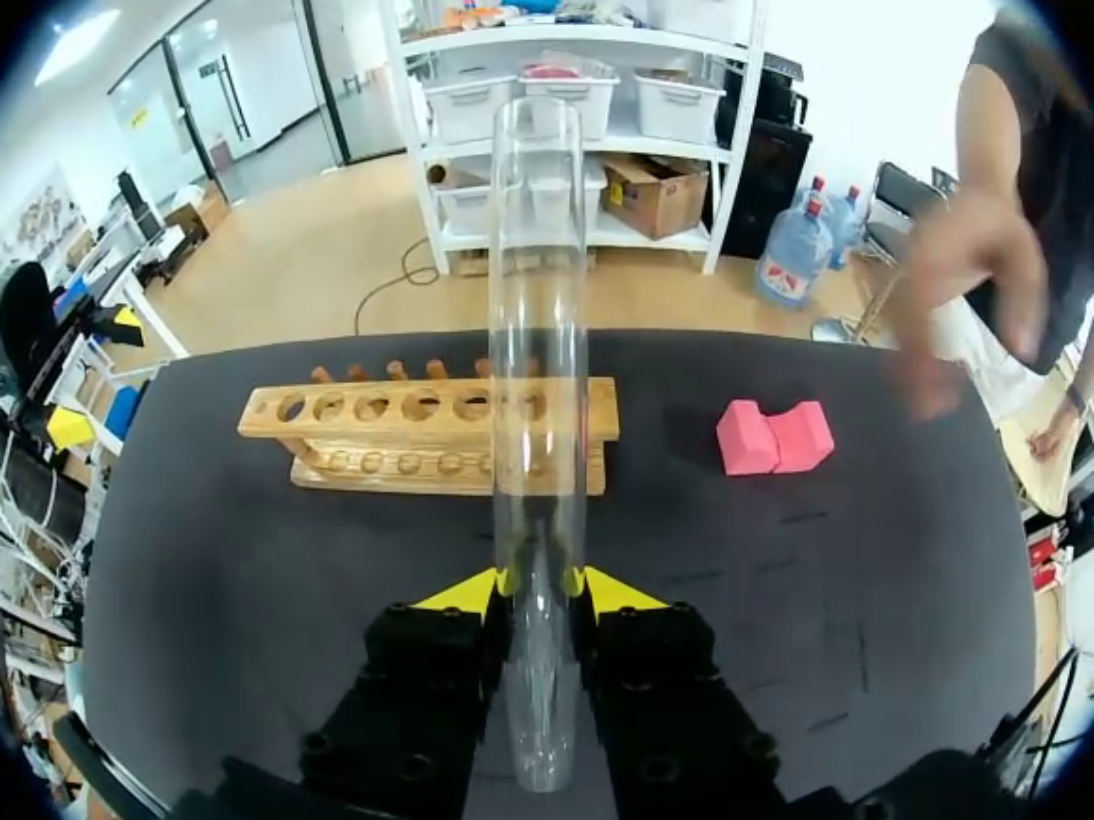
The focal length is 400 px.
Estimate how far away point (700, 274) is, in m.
1.546
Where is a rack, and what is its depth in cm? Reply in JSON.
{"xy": [608, 232], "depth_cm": 142.4}
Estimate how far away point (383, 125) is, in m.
2.326
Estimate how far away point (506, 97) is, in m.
0.930
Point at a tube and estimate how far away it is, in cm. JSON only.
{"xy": [536, 238], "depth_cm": 8.5}
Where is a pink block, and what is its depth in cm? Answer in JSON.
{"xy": [747, 440], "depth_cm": 24.6}
